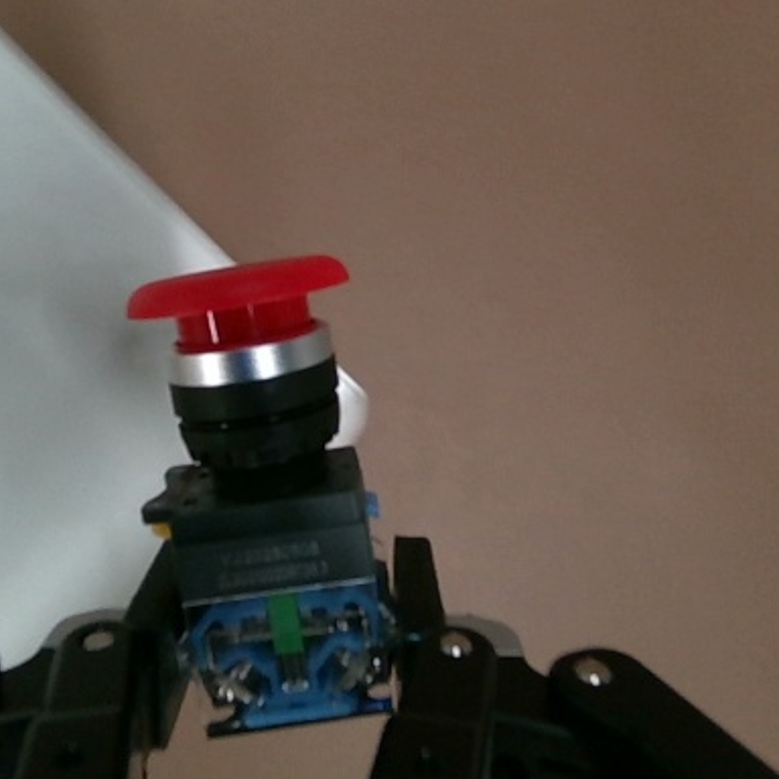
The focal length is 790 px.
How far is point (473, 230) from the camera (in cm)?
45.2
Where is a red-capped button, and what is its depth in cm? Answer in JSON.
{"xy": [238, 305], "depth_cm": 12.9}
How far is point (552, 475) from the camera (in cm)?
45.3
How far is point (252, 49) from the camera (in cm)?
43.9
